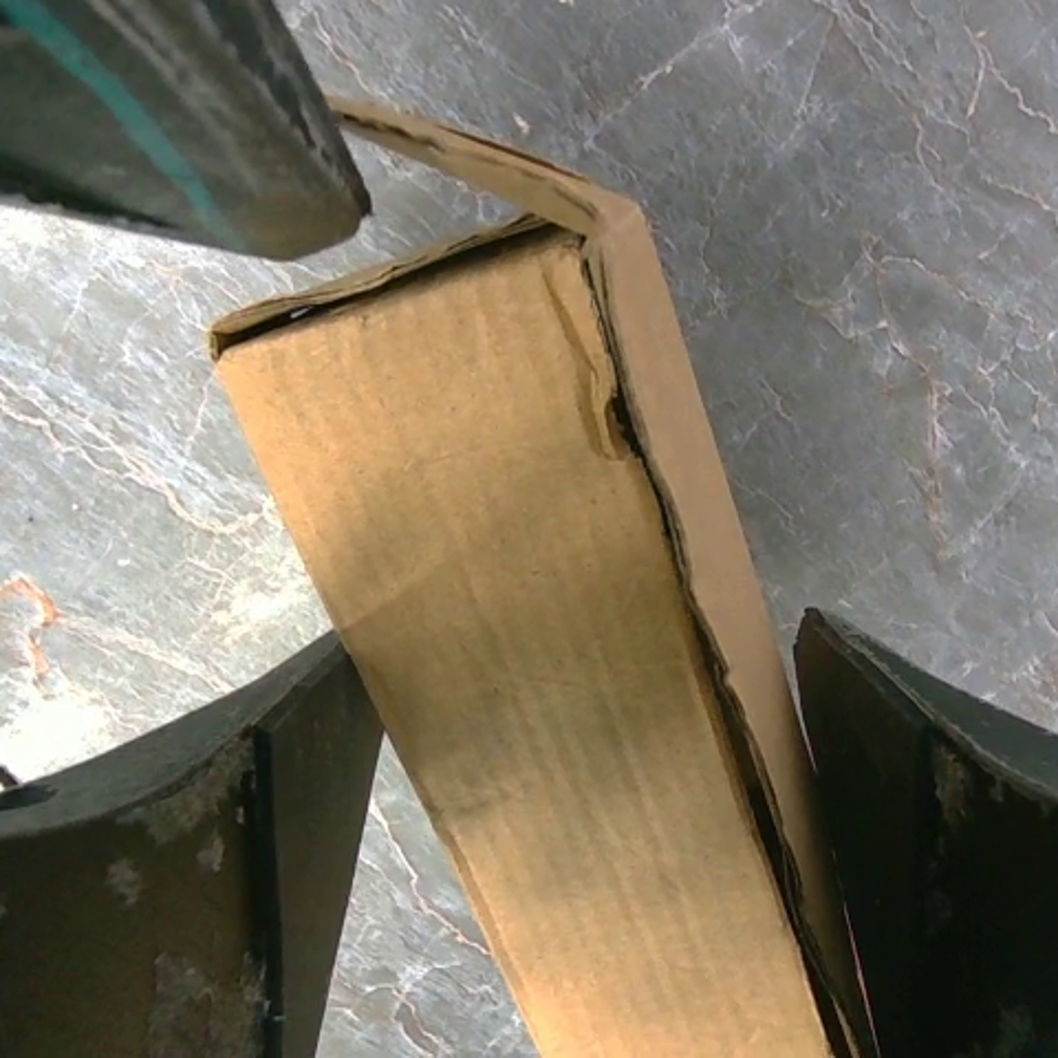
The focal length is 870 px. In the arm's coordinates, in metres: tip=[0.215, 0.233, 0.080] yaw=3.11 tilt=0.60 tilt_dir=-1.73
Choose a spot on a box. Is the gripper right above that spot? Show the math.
Box: pixel (472, 419)
Where the gripper would land: (591, 635)
Offset right in the picture: about -0.016 m
Offset up in the picture: about 0.043 m
Picture right, in the arm's axes = (cos(yaw), sin(yaw)) = (cos(3.11), sin(3.11)) = (-1.000, 0.032)
Picture up, in the arm's axes = (-sin(yaw), cos(yaw)) = (-0.032, -1.000)
Move = offset right * picture right + offset up * picture up = -0.016 * (-1.000, 0.032) + 0.043 * (-0.032, -1.000) = (0.015, -0.044) m
New position = tip + move = (0.215, 0.233) + (0.015, -0.044) = (0.230, 0.189) m
Length of the move = sqrt(0.015^2 + (-0.044)^2) = 0.046 m
Lined up (within 0.02 m)? 0.046 >= 0.02, so no
